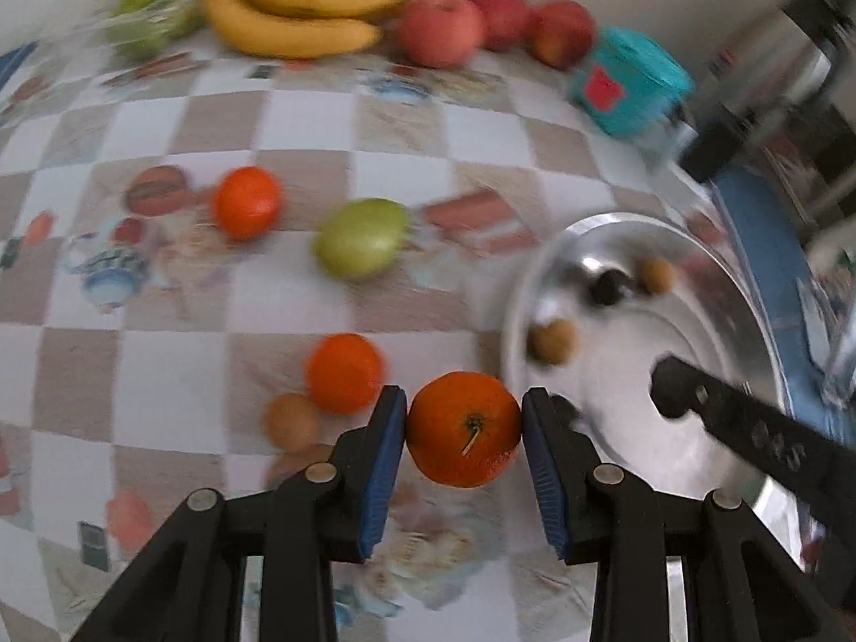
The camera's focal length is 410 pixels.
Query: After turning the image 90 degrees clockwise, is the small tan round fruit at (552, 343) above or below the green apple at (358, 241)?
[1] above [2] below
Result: [2] below
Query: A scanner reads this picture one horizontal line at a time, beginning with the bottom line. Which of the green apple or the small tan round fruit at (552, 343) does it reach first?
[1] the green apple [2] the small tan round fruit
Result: [2] the small tan round fruit
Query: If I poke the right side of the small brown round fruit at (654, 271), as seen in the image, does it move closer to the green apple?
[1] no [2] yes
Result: [2] yes
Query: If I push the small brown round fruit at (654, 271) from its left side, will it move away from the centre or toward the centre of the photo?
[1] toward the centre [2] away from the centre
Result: [2] away from the centre
